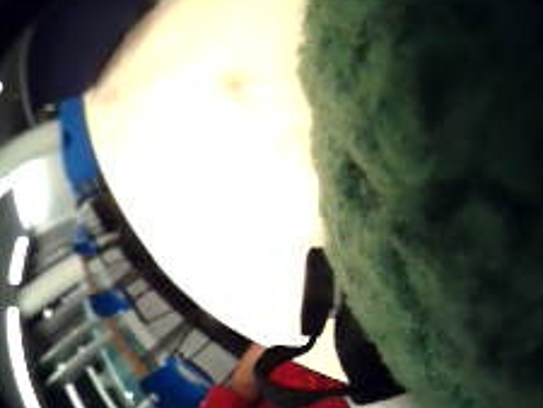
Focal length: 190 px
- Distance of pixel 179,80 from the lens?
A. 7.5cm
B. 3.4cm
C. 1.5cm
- A.
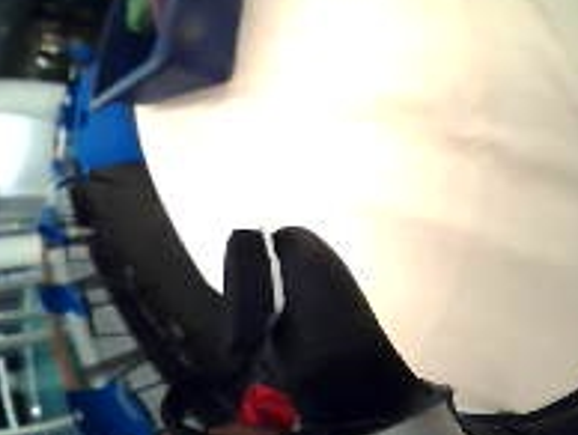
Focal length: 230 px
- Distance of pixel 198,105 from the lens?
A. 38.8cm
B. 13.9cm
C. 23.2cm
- C.
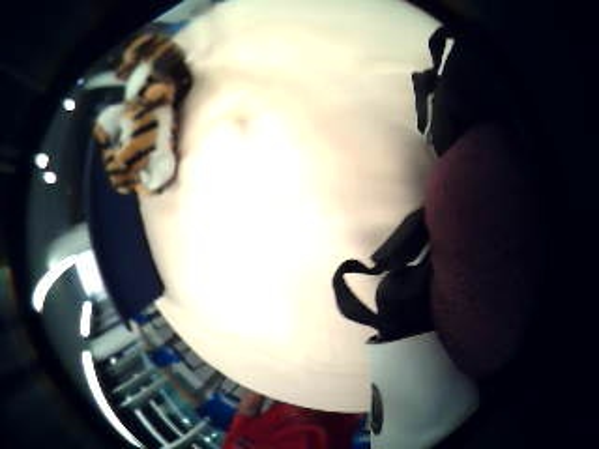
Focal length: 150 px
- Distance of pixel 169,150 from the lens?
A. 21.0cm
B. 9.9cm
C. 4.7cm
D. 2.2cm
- B.
